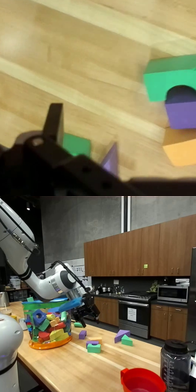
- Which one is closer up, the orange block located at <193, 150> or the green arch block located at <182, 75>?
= green arch block
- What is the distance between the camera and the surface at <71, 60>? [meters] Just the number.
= 0.370
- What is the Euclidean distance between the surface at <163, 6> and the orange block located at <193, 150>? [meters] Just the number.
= 0.172
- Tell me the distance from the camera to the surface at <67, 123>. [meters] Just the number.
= 0.437
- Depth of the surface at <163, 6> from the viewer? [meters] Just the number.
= 0.295
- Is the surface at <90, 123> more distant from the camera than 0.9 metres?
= no
